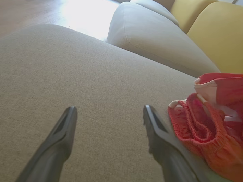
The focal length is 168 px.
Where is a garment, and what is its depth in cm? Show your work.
Pixel: (236, 126)
Endpoints: (228, 178), (242, 74)
Span in the image = √((242 − 228)² + (178 − 74)²) = 105 px
Real span ≈ 14.9 cm
Distance = focal length × real span ÷ span in the image = 168 × 14.9 ÷ 105 = 23.8 cm
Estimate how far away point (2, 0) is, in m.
1.409
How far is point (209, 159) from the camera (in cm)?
23.0
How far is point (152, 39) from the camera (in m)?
0.764
